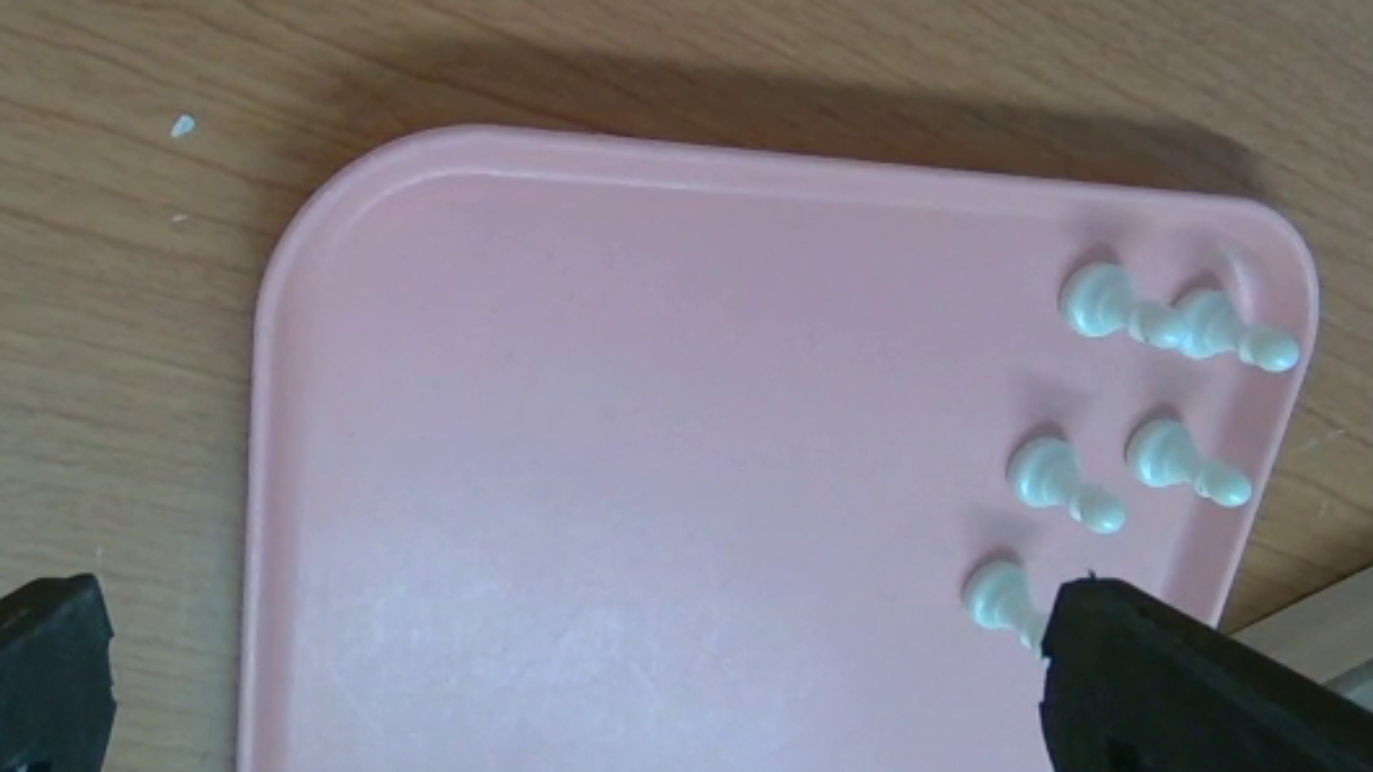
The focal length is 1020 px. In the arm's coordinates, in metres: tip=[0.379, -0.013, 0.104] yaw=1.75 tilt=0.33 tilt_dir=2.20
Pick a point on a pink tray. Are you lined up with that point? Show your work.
Pink tray: pixel (641, 428)
Spot straight below the gripper: (430, 335)
Error right in the picture: about 0.039 m
Error up in the picture: about -0.022 m
Picture right, in the arm's axes = (cos(yaw), sin(yaw)) = (cos(1.75), sin(1.75)) = (-0.178, 0.984)
Picture up, in the arm's axes = (-sin(yaw), cos(yaw)) = (-0.984, -0.178)
Move = error right * picture right + error up * picture up = 0.039 * (-0.178, 0.984) + (-0.022) * (-0.984, -0.178) = (0.015, 0.042) m
Goal = tip + move = (0.379, -0.013) + (0.015, 0.042) = (0.394, 0.029) m
Length of the move = sqrt(0.015^2 + 0.042^2) = 0.045 m
Lined up (within 0.02 m)? 0.045 >= 0.02, so no
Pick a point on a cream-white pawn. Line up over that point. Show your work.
Cream-white pawn: pixel (1216, 330)
Spot straight below the gripper: (430, 335)
Error right in the picture: about 0.167 m
Error up in the picture: about -0.013 m
Picture right, in the arm's axes = (cos(yaw), sin(yaw)) = (cos(1.75), sin(1.75)) = (-0.178, 0.984)
Picture up, in the arm's axes = (-sin(yaw), cos(yaw)) = (-0.984, -0.178)
Move = error right * picture right + error up * picture up = 0.167 * (-0.178, 0.984) + (-0.013) * (-0.984, -0.178) = (-0.017, 0.167) m
Goal = tip + move = (0.379, -0.013) + (-0.017, 0.167) = (0.362, 0.154) m
Length of the move = sqrt((-0.017)^2 + 0.167^2) = 0.168 m
Lined up before the move (within 0.02 m)? 0.168 >= 0.02, so no
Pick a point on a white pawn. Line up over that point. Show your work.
White pawn: pixel (1042, 472)
Spot straight below the gripper: (430, 335)
Error right in the picture: about 0.129 m
Error up in the picture: about -0.043 m
Picture right, in the arm's axes = (cos(yaw), sin(yaw)) = (cos(1.75), sin(1.75)) = (-0.178, 0.984)
Picture up, in the arm's axes = (-sin(yaw), cos(yaw)) = (-0.984, -0.178)
Move = error right * picture right + error up * picture up = 0.129 * (-0.178, 0.984) + (-0.043) * (-0.984, -0.178) = (0.019, 0.135) m
Goal = tip + move = (0.379, -0.013) + (0.019, 0.135) = (0.398, 0.122) m
Length of the move = sqrt(0.019^2 + 0.135^2) = 0.136 m
Lined up before the move (within 0.02 m)? 0.136 >= 0.02, so no
